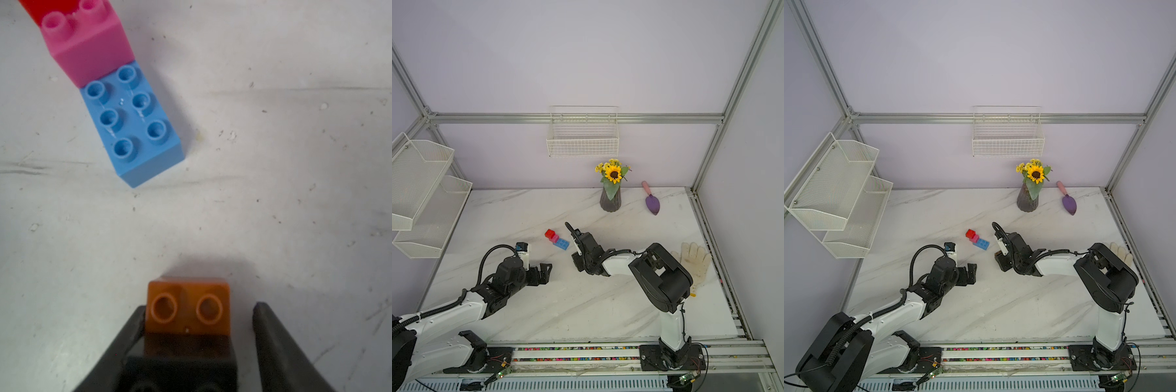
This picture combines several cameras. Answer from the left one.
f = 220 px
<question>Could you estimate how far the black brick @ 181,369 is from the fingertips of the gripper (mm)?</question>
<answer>Measured at the fingertips, my distance to the black brick @ 181,369 is 33 mm.</answer>
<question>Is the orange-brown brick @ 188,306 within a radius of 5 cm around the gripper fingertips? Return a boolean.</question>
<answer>true</answer>
